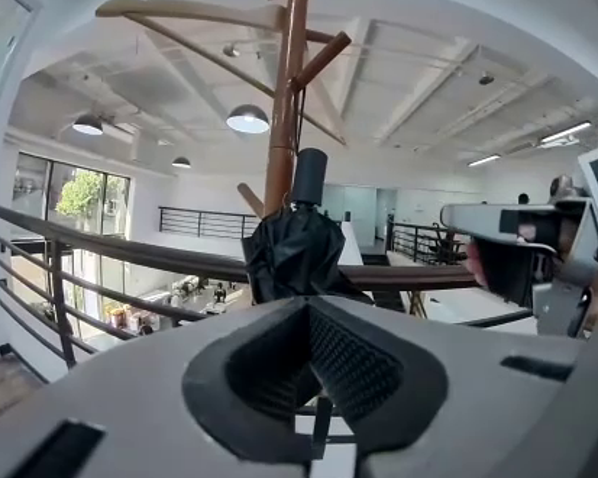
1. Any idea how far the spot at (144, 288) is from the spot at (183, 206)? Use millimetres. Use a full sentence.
Measured point to point, the spot at (144, 288) and the spot at (183, 206) are 2601 millimetres apart.
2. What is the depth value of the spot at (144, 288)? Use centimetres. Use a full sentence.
In this image, the depth of the spot at (144, 288) is roughly 513.3 centimetres.
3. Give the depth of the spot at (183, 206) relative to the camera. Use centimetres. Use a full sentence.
The range from the camera to the spot at (183, 206) is 615.7 centimetres.
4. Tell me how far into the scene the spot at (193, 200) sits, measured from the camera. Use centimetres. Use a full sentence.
The distance from the camera to the spot at (193, 200) is 612.4 centimetres.
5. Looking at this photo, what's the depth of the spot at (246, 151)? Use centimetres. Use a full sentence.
The distance from the camera to the spot at (246, 151) is 557.6 centimetres.
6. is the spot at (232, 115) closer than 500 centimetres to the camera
yes
